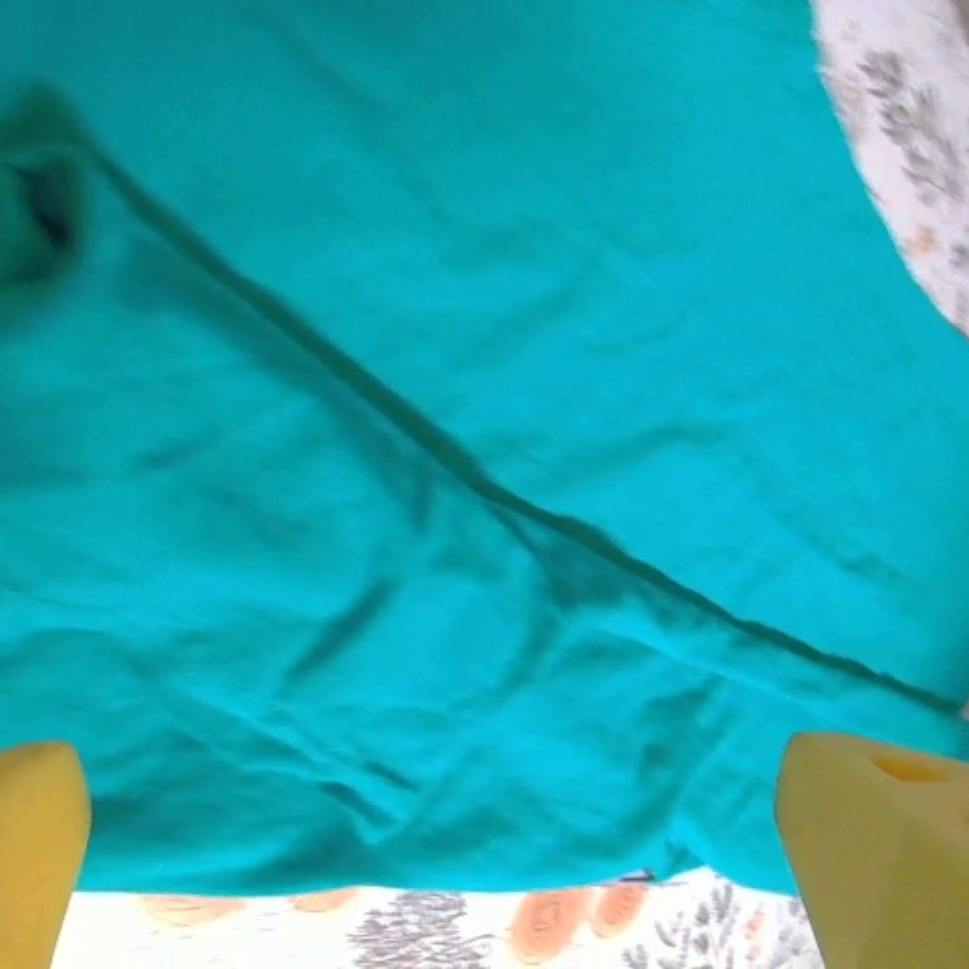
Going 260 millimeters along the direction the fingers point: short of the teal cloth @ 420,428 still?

nope

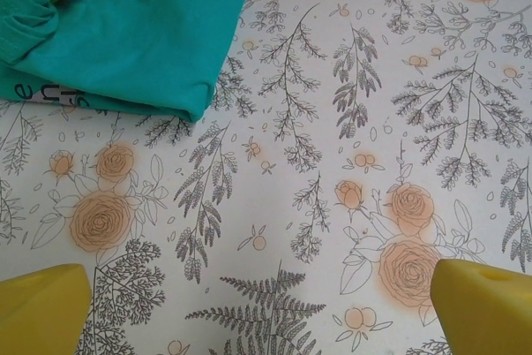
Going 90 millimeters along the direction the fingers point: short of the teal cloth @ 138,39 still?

yep

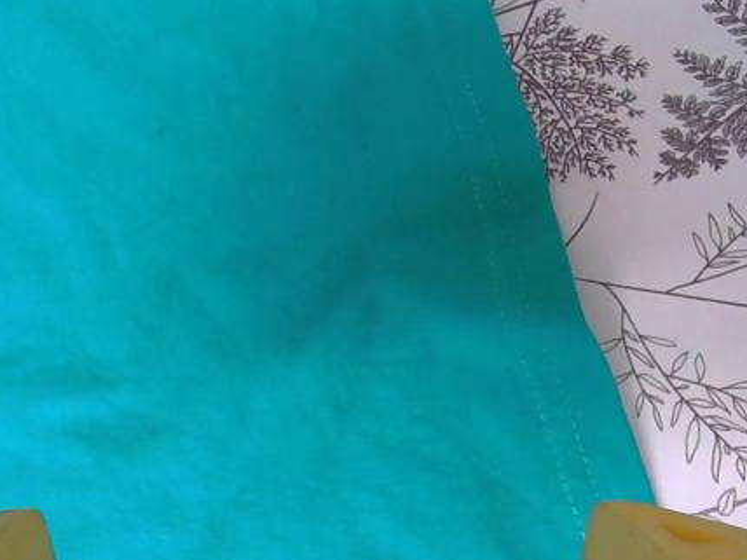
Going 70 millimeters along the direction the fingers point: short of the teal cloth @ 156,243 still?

yep

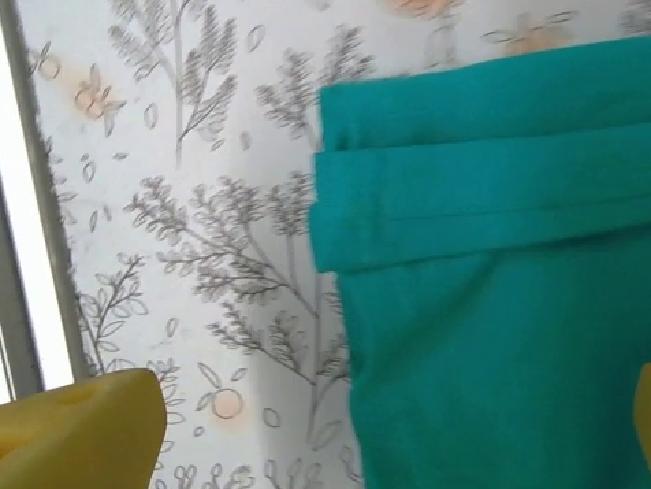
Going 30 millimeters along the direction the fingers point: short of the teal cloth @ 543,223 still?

yep

